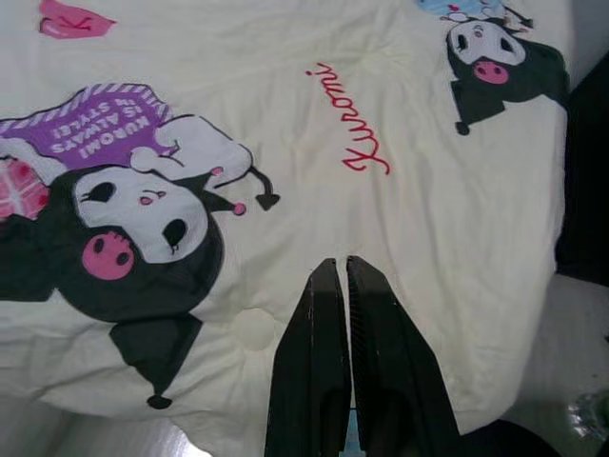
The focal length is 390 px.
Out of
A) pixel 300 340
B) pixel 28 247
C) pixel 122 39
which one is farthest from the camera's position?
pixel 122 39

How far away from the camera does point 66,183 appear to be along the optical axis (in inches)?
11.84

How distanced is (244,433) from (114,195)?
0.220 meters

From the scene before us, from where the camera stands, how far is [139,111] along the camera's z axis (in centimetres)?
33.7

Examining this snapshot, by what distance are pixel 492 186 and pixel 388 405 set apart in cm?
34.6

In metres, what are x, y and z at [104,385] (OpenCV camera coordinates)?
(-0.157, 0.126, 0.304)

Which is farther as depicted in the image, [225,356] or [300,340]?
[225,356]

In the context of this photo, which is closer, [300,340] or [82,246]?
[300,340]

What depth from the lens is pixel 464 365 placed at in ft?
0.978

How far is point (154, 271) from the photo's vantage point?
0.297m

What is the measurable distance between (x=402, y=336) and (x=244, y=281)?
0.784 ft

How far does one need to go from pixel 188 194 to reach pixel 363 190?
5.95 inches

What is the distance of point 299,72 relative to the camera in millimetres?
403

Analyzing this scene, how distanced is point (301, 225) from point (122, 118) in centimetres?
17.8

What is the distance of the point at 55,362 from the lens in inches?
11.69

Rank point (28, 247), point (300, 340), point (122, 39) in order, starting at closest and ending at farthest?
point (300, 340), point (28, 247), point (122, 39)

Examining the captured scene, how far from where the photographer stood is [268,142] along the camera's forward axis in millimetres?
353

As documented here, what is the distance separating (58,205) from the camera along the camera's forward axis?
29.6 centimetres

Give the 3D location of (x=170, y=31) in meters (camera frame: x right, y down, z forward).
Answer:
(-0.139, -0.203, 0.403)

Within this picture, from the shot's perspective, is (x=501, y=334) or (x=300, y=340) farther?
(x=501, y=334)

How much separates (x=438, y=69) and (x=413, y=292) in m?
0.275

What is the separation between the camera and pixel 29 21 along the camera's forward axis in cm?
36.7

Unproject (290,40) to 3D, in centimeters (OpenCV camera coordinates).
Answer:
(-1.4, -20.6, 42.9)
